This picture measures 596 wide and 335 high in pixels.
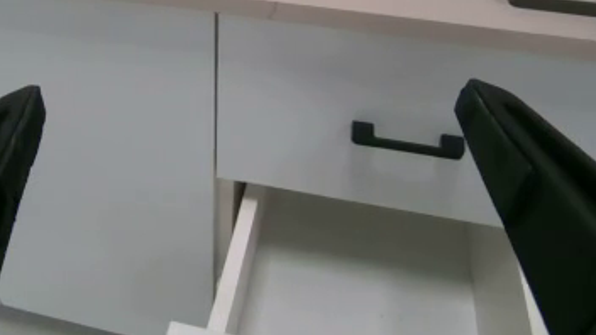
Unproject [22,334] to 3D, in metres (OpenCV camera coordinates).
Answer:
(-0.496, 0.303, 0.964)

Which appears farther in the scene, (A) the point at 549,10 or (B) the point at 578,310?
(A) the point at 549,10

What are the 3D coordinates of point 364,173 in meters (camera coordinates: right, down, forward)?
(0.066, 0.005, 0.596)

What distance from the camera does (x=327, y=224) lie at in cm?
81.6

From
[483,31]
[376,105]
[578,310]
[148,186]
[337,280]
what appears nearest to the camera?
[578,310]

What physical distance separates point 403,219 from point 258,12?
47.2 cm

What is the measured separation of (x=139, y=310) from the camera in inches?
33.13

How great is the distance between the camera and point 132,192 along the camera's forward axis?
2.157 feet

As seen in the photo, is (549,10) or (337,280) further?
(337,280)

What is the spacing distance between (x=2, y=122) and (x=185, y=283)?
0.700 meters

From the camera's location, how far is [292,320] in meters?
0.714

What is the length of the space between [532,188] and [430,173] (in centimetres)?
48.2

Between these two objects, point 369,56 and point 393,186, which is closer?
point 369,56

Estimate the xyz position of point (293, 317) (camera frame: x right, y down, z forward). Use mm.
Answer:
(-8, 186, 716)

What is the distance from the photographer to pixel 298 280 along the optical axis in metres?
0.752

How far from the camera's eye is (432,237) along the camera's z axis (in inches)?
32.58

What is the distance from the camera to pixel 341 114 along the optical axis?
54.6cm

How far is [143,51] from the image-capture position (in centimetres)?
51.5

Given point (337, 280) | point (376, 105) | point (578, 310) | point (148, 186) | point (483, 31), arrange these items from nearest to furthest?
point (578, 310)
point (483, 31)
point (376, 105)
point (148, 186)
point (337, 280)

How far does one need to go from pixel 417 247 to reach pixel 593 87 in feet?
1.210

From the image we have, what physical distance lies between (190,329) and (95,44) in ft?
0.929

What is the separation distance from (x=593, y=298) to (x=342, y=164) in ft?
1.632

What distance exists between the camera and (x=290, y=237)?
793 millimetres
